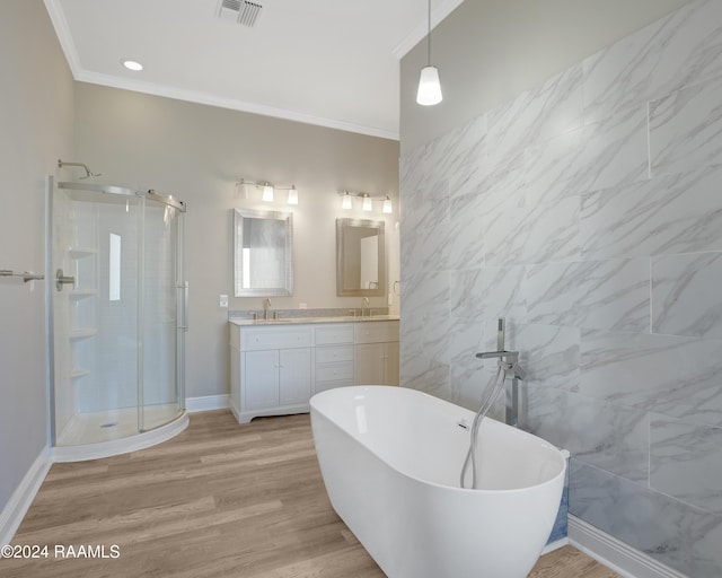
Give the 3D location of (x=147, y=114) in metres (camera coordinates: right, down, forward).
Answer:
(-1.91, -1.55, 3.87)

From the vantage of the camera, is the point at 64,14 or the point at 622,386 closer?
the point at 622,386

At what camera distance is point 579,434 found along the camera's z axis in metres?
1.96

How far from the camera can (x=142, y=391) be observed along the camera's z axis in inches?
131

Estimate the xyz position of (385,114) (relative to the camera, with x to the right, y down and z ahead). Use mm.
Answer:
(249, -1790, 4457)

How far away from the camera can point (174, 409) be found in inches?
142

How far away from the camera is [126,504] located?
234 centimetres

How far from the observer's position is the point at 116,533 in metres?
2.06

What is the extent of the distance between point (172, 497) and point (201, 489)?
0.16 metres

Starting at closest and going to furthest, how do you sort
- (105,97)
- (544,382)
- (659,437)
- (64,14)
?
(659,437), (544,382), (64,14), (105,97)

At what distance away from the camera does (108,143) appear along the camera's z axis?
3.75 metres

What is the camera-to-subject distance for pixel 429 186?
2939 millimetres

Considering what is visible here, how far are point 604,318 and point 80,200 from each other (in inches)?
137

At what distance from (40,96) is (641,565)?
393 cm

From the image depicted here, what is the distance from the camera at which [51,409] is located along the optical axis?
113 inches

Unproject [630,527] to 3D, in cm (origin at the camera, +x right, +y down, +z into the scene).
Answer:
(109, 97, 176)

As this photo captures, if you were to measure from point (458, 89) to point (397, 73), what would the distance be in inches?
44.5

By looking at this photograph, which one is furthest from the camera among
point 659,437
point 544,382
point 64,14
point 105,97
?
point 105,97

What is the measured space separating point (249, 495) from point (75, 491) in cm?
100

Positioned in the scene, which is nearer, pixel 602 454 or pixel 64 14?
pixel 602 454

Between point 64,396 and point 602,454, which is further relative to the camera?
point 64,396

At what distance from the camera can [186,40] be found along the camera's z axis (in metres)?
3.16

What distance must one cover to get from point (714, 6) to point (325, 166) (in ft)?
11.6
